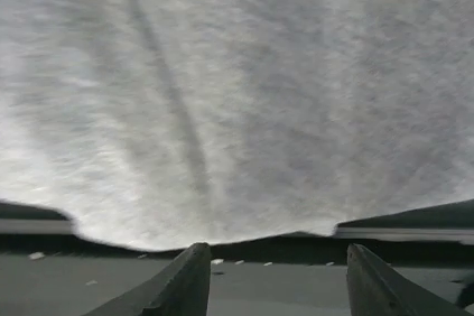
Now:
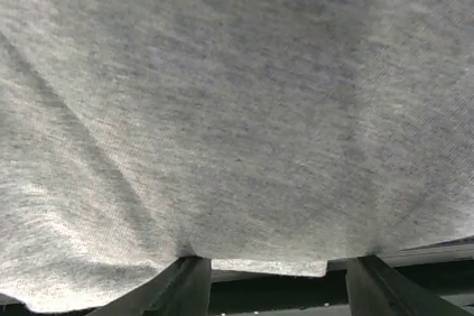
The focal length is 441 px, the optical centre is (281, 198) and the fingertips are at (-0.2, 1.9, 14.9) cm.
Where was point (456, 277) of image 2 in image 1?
[445, 254]
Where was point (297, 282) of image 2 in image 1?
[310, 238]
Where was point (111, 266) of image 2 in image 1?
[162, 203]
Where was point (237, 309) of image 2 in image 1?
[250, 259]
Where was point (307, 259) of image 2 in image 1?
[324, 217]
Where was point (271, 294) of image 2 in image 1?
[283, 248]
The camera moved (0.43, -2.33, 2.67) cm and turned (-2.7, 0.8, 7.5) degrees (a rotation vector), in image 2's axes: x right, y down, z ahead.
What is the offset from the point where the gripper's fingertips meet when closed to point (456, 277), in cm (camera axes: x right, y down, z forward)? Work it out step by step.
Match in image 1: (445, 254)
Lens distortion: small
Without the rotation = (445, 254) rotated by (2.7, -0.8, -7.5) degrees = (442, 212)
Shift in y = 212 - 277 = -65 px
Pixels from centre = 212 - 198 = 14 px
Depth = (focal length × move down - pixels from centre × move ahead) / shift = (441 × (-2.33) - 14 × 2.67) / (-65) = (-1027.53 - 37.38) / (-65) = -1064.91 / (-65) = 16.4 cm
Right of the camera = (x - centre x) × depth / focal length = (456 - 281) × 16.4 / 441 = 6.5 cm
Down from the camera = (y - centre y) × depth / focal length = (277 - 198) × 16.4 / 441 = 2.9 cm
Offset = (right, down, depth) - fingertips = (6.5, 2.9, 16.4) - (-0.2, 1.9, 14.9) = (6.7, 1.0, 1.5) cm
Would closing now pinch that exact spot? no
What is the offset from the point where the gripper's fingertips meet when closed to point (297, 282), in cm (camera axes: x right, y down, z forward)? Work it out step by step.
Match in image 1: (310, 238)
Lens distortion: small
Without the rotation = (310, 238) rotated by (2.7, -0.8, -7.5) degrees = (307, 213)
Shift in y = 213 - 282 = -69 px
Pixels from centre = 213 - 198 = 15 px
Depth = (focal length × move down - pixels from centre × move ahead) / shift = (441 × (-2.33) - 15 × 2.67) / (-69) = (-1027.53 - 40.05) / (-69) = -1067.58 / (-69) = 15.5 cm
Right of the camera = (x - centre x) × depth / focal length = (297 - 281) × 15.5 / 441 = 0.6 cm
Down from the camera = (y - centre y) × depth / focal length = (282 - 198) × 15.5 / 441 = 3.0 cm
Offset = (right, down, depth) - fingertips = (0.6, 3.0, 15.5) - (-0.2, 1.9, 14.9) = (0.8, 1.1, 0.6) cm
Would closing now pinch that exact spot? maybe
